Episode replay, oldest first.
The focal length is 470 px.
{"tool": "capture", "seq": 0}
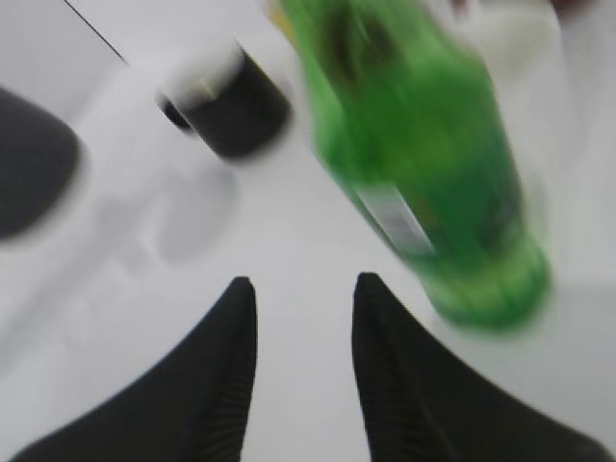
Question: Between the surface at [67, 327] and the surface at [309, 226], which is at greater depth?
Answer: surface at [67, 327]

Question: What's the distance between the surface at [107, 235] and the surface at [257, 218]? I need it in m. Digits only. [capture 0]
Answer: 0.143

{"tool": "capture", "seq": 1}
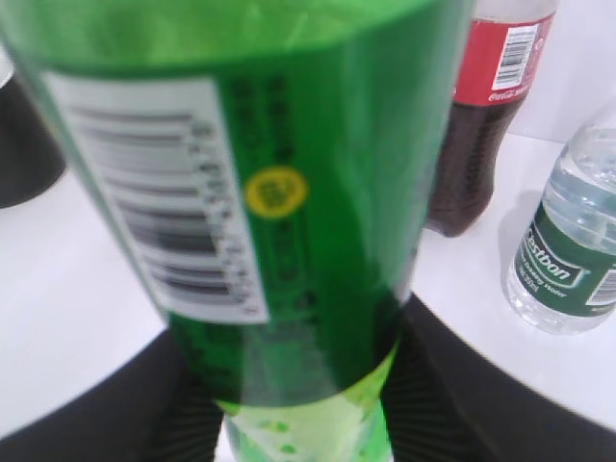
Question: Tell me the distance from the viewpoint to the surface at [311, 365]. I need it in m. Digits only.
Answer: 0.076

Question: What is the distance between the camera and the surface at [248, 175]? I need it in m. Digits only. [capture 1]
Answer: 0.052

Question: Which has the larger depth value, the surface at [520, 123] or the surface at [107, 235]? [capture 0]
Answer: surface at [107, 235]

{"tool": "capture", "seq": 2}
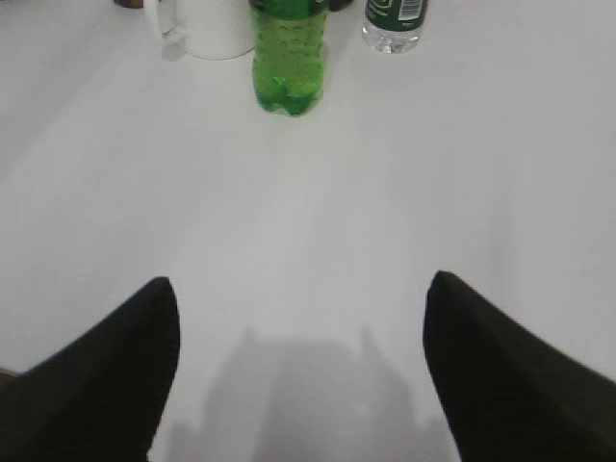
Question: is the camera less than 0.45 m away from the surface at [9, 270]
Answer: yes

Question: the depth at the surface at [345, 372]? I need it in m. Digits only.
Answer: 0.265

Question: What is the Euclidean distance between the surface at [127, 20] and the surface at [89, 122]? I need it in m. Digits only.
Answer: 0.140

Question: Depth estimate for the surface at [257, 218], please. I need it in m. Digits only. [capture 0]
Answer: 0.292

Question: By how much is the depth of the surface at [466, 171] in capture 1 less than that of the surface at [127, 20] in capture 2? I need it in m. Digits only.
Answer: 0.192

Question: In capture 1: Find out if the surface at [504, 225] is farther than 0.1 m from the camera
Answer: yes

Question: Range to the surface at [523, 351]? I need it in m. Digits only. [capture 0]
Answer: 0.188

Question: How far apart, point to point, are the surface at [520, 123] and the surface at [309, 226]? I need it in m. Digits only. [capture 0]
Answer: 0.122

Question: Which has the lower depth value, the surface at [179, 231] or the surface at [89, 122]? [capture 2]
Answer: surface at [179, 231]

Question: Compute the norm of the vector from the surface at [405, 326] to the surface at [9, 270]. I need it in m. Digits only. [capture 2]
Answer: 0.246

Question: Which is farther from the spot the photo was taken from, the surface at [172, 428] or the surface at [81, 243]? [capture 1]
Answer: surface at [81, 243]

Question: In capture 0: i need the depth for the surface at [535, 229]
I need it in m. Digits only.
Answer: 0.209

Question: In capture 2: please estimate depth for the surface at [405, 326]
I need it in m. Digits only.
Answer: 0.282

